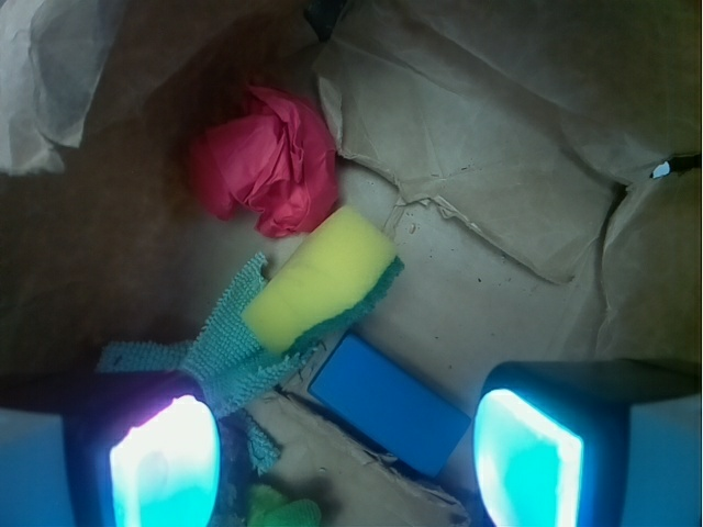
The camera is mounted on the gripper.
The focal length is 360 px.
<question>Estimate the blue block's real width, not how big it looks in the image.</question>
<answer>About 1.1 inches</answer>
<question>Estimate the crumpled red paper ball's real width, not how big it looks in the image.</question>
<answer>About 2.0 inches</answer>
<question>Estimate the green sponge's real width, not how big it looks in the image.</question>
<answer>About 1.1 inches</answer>
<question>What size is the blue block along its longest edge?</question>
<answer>About 2.4 inches</answer>
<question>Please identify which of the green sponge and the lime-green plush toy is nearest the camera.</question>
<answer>The green sponge</answer>
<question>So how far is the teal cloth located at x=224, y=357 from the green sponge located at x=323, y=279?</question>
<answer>About 2.1 inches</answer>
